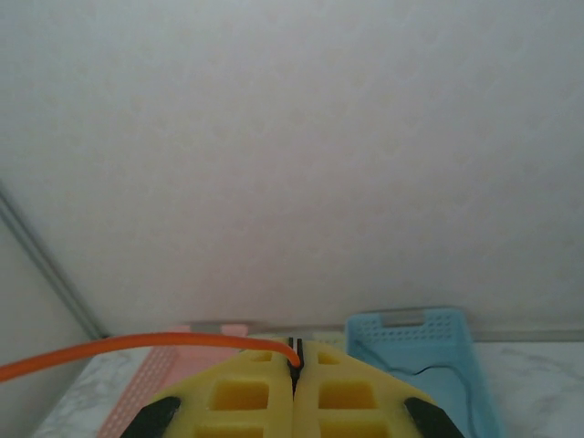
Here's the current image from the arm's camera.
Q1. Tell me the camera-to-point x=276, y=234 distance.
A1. approximately 67.1 centimeters

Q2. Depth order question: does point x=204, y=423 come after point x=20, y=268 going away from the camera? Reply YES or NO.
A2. NO

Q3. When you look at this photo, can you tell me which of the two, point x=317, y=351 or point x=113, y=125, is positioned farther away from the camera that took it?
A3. point x=113, y=125

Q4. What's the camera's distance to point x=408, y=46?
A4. approximately 45.9 centimeters

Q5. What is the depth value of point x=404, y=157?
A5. approximately 54.0 centimeters

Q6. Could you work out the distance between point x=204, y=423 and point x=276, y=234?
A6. approximately 61.3 centimeters

